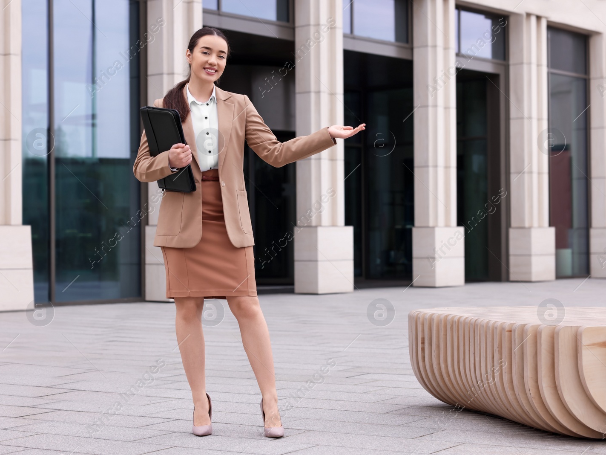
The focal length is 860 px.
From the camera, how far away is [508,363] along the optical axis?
3.88 meters

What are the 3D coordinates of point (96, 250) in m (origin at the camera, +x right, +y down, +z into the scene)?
(-3.03, 0.33, 12.62)

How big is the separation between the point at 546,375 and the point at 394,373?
241cm

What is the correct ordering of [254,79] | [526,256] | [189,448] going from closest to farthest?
[189,448] < [254,79] < [526,256]

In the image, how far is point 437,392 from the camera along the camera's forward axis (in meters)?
4.70

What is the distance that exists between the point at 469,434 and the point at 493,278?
15.6 m

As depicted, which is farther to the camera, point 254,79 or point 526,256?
point 526,256

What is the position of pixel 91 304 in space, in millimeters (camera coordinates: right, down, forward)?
(-3118, 1136, 12662)

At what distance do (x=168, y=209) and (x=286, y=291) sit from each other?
1153 centimetres

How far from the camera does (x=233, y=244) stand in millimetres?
4048

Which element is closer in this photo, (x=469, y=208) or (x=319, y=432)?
(x=319, y=432)

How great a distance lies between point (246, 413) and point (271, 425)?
2.13 ft

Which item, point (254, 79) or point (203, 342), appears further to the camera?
point (254, 79)

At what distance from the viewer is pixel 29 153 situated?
1189cm

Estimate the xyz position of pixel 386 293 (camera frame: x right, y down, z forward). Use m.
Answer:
(1.51, 1.18, 15.52)

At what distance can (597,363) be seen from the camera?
3627 millimetres

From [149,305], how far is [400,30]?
7.74 metres

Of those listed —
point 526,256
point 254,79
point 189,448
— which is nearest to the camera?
point 189,448

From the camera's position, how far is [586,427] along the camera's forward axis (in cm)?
377

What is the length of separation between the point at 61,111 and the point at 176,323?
880 cm

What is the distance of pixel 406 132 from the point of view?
19238 mm

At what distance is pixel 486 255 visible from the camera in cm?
1917

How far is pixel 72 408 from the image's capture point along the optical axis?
186 inches
